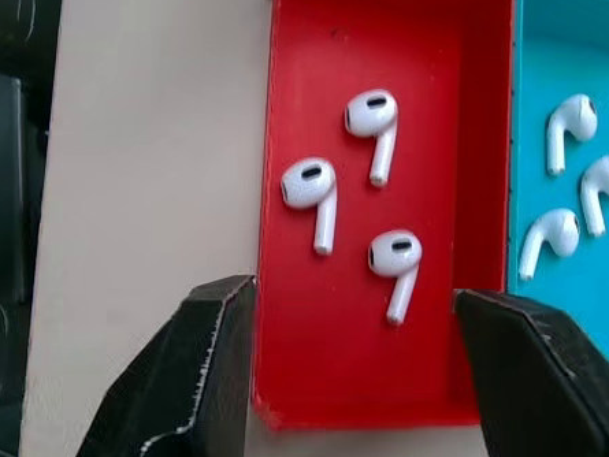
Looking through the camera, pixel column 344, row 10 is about 20 cm away.
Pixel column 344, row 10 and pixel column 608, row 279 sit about 15 cm from each other.
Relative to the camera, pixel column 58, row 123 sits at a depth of 18 cm.
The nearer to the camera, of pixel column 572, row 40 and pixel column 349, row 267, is pixel column 349, row 267.
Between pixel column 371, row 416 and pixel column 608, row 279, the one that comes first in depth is pixel column 371, row 416.
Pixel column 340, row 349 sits 18 cm from the camera.
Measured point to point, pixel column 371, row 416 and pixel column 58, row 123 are 13 cm apart.
